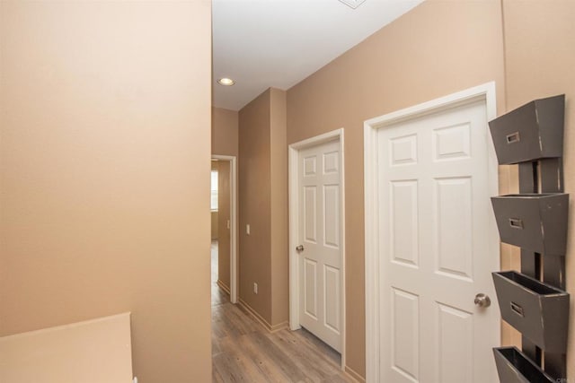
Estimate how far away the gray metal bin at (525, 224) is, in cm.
90.2
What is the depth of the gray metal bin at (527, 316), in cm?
89.5
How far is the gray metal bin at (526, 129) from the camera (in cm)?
92.3
